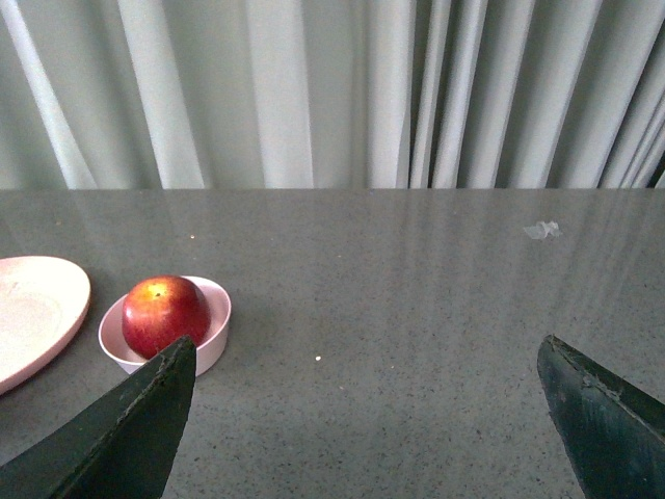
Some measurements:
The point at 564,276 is 0.000 meters above the table.
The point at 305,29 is 0.250 meters above the table.
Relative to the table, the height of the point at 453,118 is 0.128 meters.
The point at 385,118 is 0.125 meters above the table.
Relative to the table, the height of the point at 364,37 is 0.237 meters.
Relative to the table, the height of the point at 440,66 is 0.203 meters.
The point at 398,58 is 0.214 meters above the table.
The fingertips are 0.224 meters off the table.
